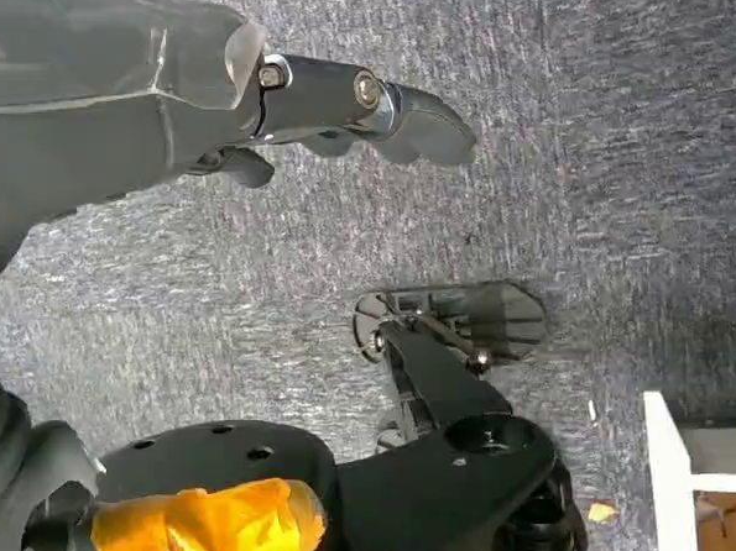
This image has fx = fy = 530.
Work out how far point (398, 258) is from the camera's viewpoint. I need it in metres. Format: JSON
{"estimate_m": 0.789}
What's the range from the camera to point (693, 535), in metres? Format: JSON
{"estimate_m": 0.560}
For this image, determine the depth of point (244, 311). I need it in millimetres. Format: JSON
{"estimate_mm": 905}
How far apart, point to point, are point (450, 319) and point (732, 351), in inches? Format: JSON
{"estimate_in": 13.4}
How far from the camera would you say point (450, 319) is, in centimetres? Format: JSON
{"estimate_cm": 76.0}
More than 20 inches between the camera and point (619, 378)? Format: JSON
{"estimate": true}
